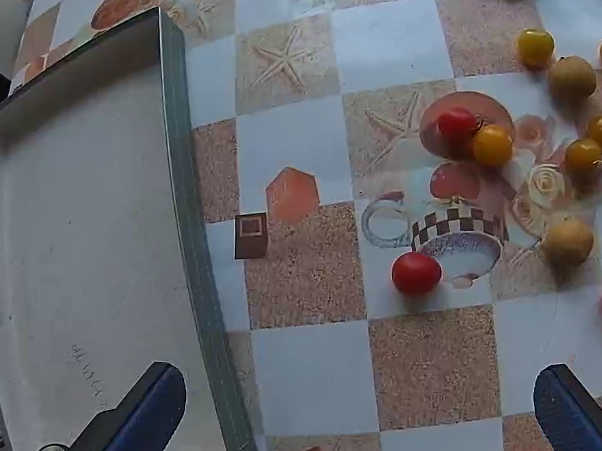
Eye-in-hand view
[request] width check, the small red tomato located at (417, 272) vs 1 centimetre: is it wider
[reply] Yes.
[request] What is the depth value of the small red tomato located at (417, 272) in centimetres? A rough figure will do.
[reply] About 20 centimetres from the camera.
